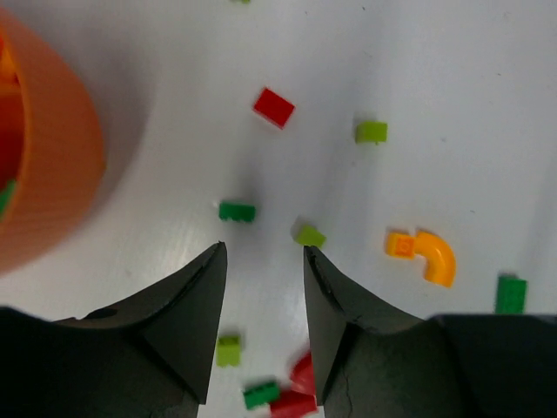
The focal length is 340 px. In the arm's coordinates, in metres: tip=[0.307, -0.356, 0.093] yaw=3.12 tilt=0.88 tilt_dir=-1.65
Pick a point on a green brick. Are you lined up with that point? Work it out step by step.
Green brick: at (236, 211)
Spot straight below the gripper: (261, 236)
Gap right in the image ≈ -0.016 m
Gap up in the image ≈ 0.018 m
Image right, in the arm's axes = (cos(yaw), sin(yaw)) = (cos(3.12), sin(3.12)) = (-1.000, 0.022)
Image up, in the arm's axes = (-sin(yaw), cos(yaw)) = (-0.022, -1.000)
Move = gap right × image right + gap up × image up = -0.016 × (-1.000, 0.022) + 0.018 × (-0.022, -1.000) = (0.016, -0.018) m
Goal = tip + move = (0.307, -0.356) + (0.016, -0.018) = (0.323, -0.374) m
Length of the move = √(0.016² + (-0.018)²) = 0.024 m
Lined up (within 0.02 m)? 0.024 ≥ 0.02, so no
